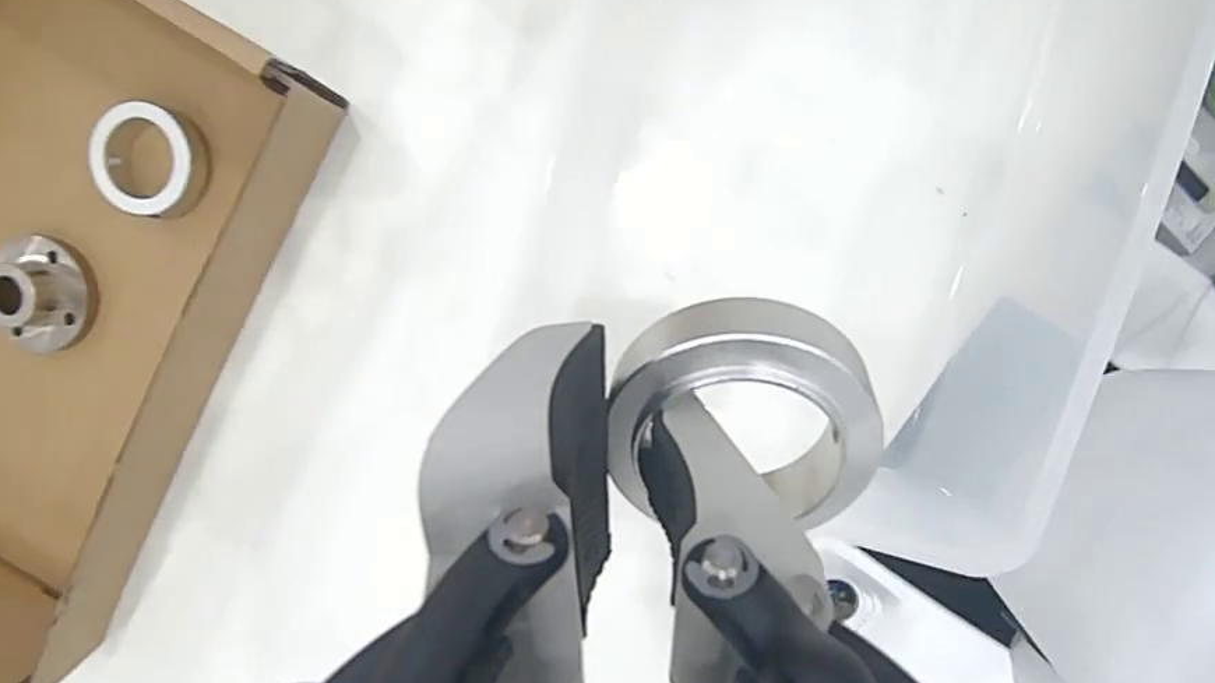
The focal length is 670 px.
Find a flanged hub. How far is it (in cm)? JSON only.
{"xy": [37, 295], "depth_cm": 29.5}
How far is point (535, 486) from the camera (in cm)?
9.3
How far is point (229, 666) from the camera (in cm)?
35.0
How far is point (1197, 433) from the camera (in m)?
0.28
